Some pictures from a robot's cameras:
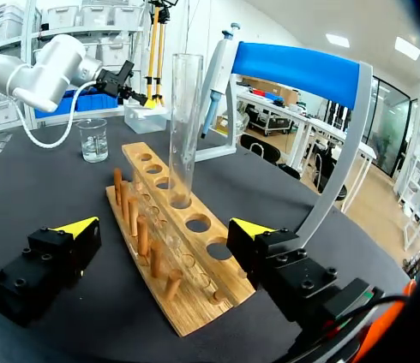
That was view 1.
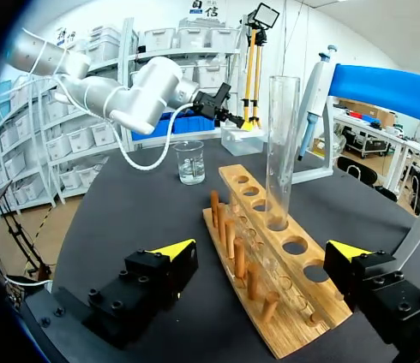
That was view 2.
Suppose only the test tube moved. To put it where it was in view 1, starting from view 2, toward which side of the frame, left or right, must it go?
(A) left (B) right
A
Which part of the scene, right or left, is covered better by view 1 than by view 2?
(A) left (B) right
B
